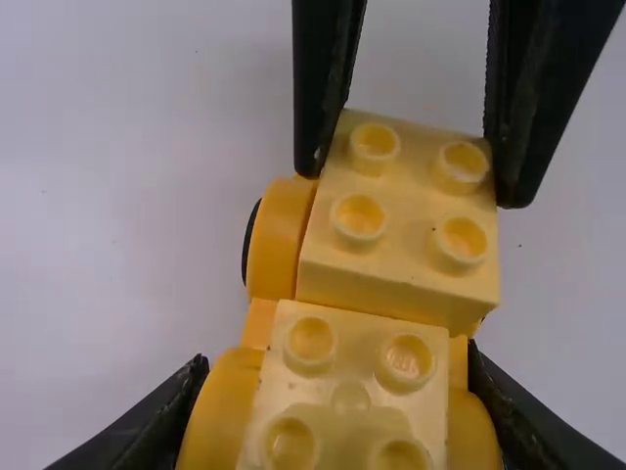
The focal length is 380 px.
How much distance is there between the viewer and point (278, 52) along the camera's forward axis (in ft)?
0.568

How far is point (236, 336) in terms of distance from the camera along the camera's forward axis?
0.351ft

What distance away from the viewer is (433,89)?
0.530 ft

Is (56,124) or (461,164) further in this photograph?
(56,124)

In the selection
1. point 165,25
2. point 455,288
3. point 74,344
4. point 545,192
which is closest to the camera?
point 455,288

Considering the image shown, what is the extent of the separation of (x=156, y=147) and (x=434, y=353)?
0.413 feet

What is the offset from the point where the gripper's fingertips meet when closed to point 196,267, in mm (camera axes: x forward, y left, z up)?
(23, 39, 26)

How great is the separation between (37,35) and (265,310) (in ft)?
0.628

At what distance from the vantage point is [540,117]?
0.058 meters

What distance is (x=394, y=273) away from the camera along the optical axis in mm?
61

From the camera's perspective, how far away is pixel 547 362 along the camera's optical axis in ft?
0.342

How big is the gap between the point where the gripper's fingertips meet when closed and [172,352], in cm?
4.3

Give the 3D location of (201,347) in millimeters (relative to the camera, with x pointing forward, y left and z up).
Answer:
(105, 33, -30)

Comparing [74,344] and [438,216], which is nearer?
[438,216]

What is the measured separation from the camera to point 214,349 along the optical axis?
10.5cm

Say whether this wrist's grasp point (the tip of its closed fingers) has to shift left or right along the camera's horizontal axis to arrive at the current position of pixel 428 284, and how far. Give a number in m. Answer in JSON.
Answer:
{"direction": "right", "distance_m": 0.017}

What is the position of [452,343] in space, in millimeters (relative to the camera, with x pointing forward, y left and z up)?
(79, -27, -22)

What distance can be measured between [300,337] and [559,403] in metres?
0.079

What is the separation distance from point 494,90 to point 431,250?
29mm

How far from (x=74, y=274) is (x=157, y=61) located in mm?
105

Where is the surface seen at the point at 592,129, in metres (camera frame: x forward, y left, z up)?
(0.151, -0.108, 0.044)

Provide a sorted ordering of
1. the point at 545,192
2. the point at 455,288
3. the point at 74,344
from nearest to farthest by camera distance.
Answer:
the point at 455,288 < the point at 74,344 < the point at 545,192

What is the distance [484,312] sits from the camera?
62 mm

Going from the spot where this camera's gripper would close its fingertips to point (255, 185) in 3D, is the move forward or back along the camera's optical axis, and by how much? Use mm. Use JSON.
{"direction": "forward", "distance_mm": 39}

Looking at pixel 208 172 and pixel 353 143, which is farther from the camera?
pixel 208 172

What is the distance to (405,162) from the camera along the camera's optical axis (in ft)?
0.230

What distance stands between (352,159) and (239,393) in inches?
1.85
